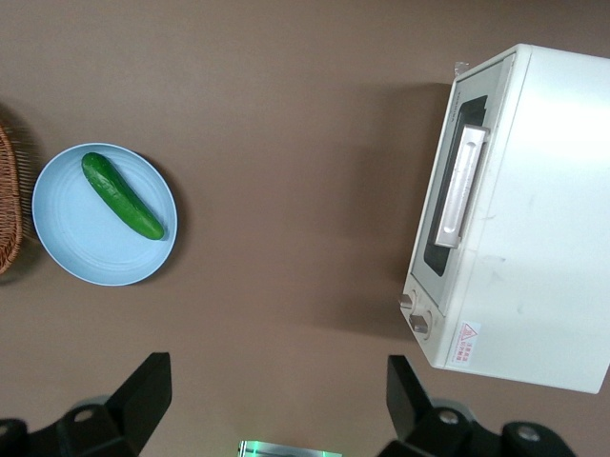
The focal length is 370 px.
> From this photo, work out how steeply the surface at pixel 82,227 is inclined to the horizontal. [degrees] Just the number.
1
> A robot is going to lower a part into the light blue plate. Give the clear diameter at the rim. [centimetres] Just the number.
21.4
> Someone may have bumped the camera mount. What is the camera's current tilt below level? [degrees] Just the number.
78
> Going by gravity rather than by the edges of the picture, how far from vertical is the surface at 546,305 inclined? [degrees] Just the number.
89
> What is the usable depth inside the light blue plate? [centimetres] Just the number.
1.9
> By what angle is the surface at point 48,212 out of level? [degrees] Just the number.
23
